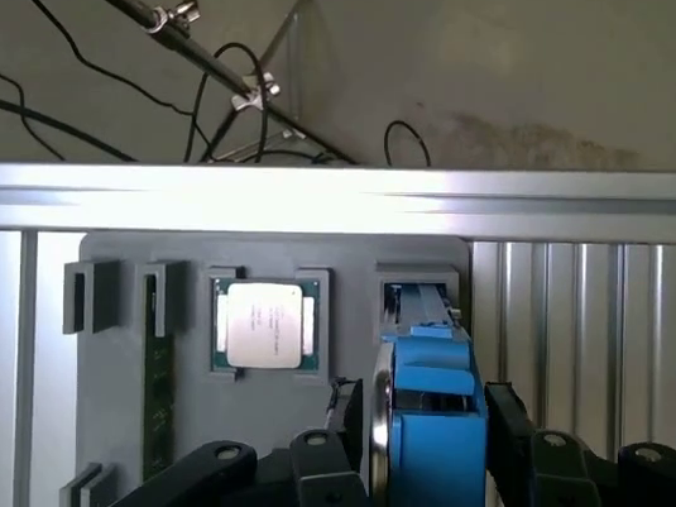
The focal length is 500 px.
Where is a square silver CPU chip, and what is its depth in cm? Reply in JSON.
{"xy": [264, 311], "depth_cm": 24.6}
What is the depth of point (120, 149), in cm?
113.1
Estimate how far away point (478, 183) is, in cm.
26.4
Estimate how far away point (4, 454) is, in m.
0.27
